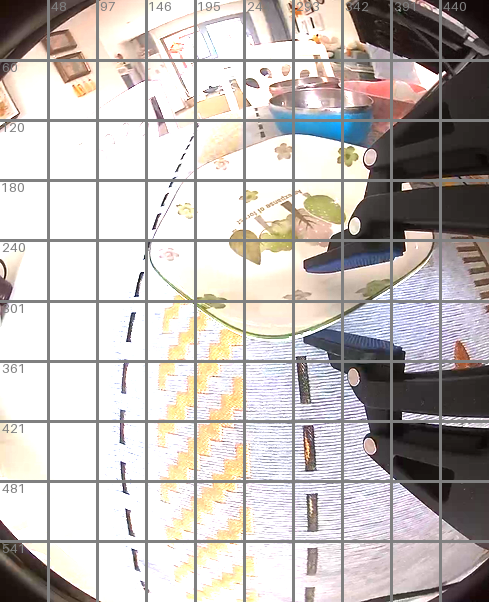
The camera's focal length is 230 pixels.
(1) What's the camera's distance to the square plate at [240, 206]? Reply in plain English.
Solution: The distance from the camera to the square plate at [240, 206] is 18 centimeters.
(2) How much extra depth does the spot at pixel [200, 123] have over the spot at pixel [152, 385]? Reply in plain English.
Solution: The spot at pixel [200, 123] sits deeper in the scene than the spot at pixel [152, 385], by 25 centimeters.
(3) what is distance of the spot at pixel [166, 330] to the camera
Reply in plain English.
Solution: The spot at pixel [166, 330] is at a depth of 16 centimeters.
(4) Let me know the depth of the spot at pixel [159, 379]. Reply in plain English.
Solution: From the viewpoint of this photo, the spot at pixel [159, 379] is 14 centimeters away.
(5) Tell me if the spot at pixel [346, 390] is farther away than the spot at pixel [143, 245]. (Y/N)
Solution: N.
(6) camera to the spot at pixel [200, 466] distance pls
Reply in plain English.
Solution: The spot at pixel [200, 466] sits 11 centimeters from the camera.
